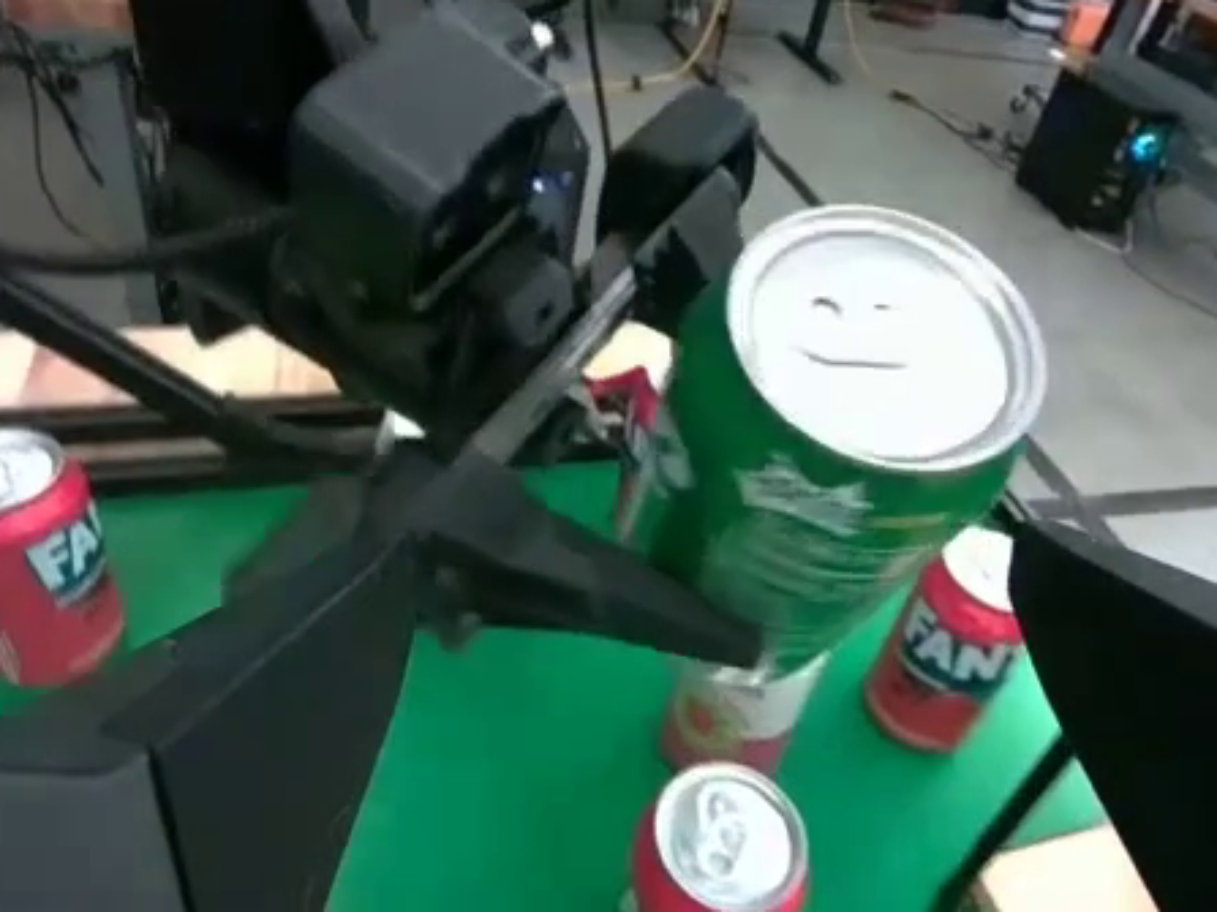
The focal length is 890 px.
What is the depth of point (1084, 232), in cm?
332.1
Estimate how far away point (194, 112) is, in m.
0.21
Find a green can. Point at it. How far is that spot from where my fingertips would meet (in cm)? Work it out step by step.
Where the fingertips would meet: at (737, 568), depth ≈ 10.9 cm
Green can: at (853, 396), depth ≈ 14.4 cm
Ahead = object depth − fingertip depth = 14.4 − 10.9 = 3.5 cm
Right of the fingertips ≈ 2.2 cm
Down from the fingertips ≈ -2.2 cm
Straight-line distance = √(ahead² + right² + down²) = √(3.5² + 2.2² + (-2.2)²) = 4.7 cm
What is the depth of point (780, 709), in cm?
40.6
